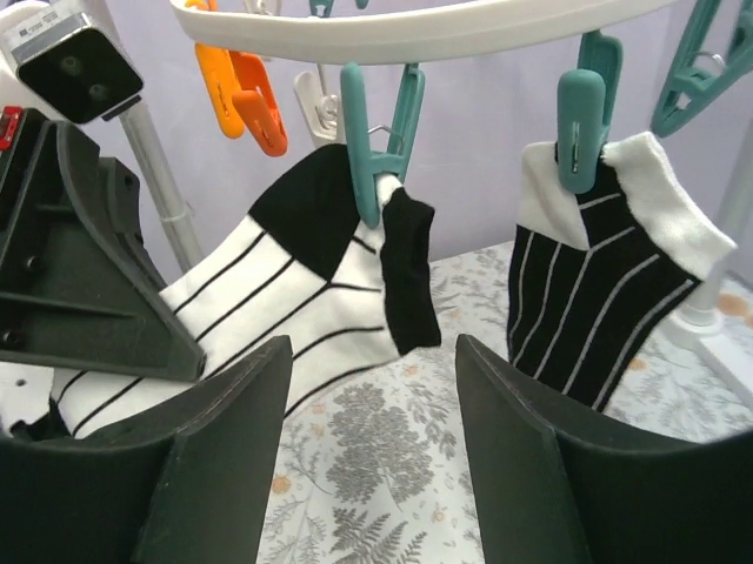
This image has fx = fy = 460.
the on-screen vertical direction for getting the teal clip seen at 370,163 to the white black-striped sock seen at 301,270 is down
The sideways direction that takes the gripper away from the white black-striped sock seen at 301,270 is right.
